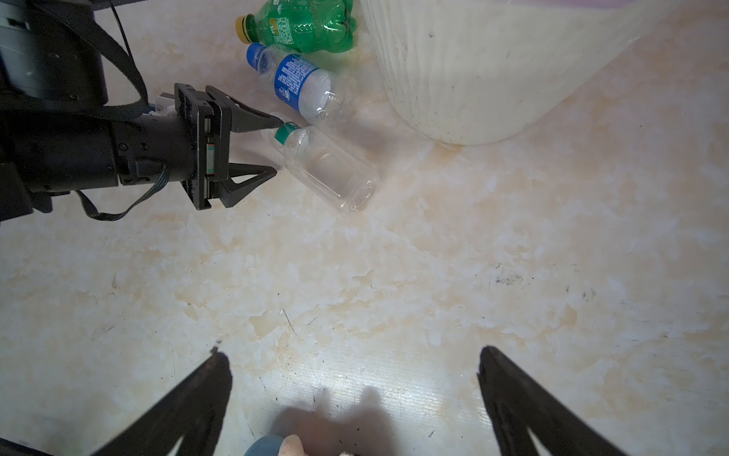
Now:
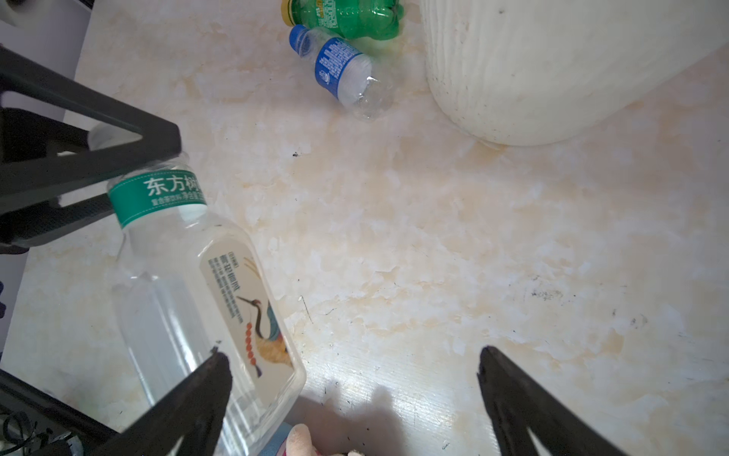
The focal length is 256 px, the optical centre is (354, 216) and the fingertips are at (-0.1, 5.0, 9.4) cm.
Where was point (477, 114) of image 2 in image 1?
[430, 120]
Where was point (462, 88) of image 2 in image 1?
[413, 98]
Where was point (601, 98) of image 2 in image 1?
[531, 101]
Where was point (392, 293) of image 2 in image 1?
[369, 295]
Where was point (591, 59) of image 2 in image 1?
[513, 72]
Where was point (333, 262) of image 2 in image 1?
[310, 272]
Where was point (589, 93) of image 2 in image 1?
[520, 98]
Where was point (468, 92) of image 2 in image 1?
[419, 102]
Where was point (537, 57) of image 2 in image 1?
[469, 72]
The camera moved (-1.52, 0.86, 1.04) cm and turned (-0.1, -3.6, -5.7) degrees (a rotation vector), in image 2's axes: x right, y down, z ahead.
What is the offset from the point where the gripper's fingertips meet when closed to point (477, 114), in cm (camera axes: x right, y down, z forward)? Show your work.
Same point in image 1: (430, 120)
Lens distortion: small
Without the rotation = (430, 120) rotated by (0.1, 3.6, 5.7) degrees = (457, 126)
Parallax in x = 457 - 477 = -20 px
Pixels from centre = 457 - 354 = 103 px
Depth = (focal length · move right - pixels from centre · move ahead) / parallax = (256 · (-1.52) - 103 · 1.04) / (-20) = (-389.12 - 107.12) / (-20) = -496.24 / (-20) = 24.8 cm
Right of the camera ≈ 12.0 cm
Down from the camera ≈ -9.2 cm
Offset = (right, down, depth) - fingertips = (12.0, -9.2, 24.8) - (-0.1, 5.0, 9.4) = (12.1, -14.2, 15.4) cm
Between the fingers? no
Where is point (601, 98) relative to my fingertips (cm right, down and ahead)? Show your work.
Same point in image 1: (531, 101)
Lens distortion: small
Without the rotation = (531, 101) rotated by (0.1, 3.6, 5.7) degrees = (567, 115)
Parallax in x = 567 - 601 = -34 px
Pixels from centre = 567 - 354 = 213 px
Depth = (focal length · move right - pixels from centre · move ahead) / parallax = (256 · (-1.52) - 213 · 1.04) / (-34) = (-389.12 - 221.52) / (-34) = -610.64 / (-34) = 18.0 cm
Right of the camera ≈ 17.5 cm
Down from the camera ≈ -7.8 cm
Offset = (right, down, depth) - fingertips = (17.5, -7.8, 18.0) - (-0.1, 5.0, 9.4) = (17.6, -12.8, 8.6) cm
Between the fingers? no
